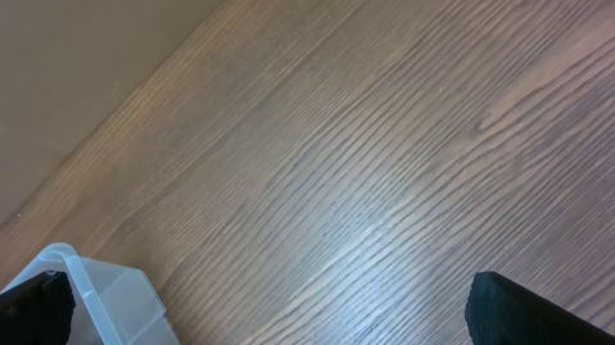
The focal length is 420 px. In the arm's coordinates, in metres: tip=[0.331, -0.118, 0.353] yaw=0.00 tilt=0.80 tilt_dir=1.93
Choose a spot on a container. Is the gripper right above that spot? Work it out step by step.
Container: at (120, 328)
Where the gripper would land: (390, 281)
Offset right in the image: about -0.235 m
Offset up in the image: about -0.043 m
Image right, in the arm's axes = (cos(yaw), sin(yaw)) = (cos(0.00), sin(0.00)) = (1.000, 0.000)
Image up, in the arm's axes = (-sin(yaw), cos(yaw)) = (0.000, 1.000)
Move = offset right * image right + offset up * image up = -0.235 * (1.000, 0.000) + (-0.043) * (0.000, 1.000) = (-0.235, -0.043) m
New position = tip + move = (0.331, -0.118) + (-0.235, -0.043) = (0.096, -0.161) m
Distance to move = sqrt((-0.235)^2 + (-0.043)^2) = 0.239 m
Lined up (within 0.02 m)? 0.239 >= 0.02, so no
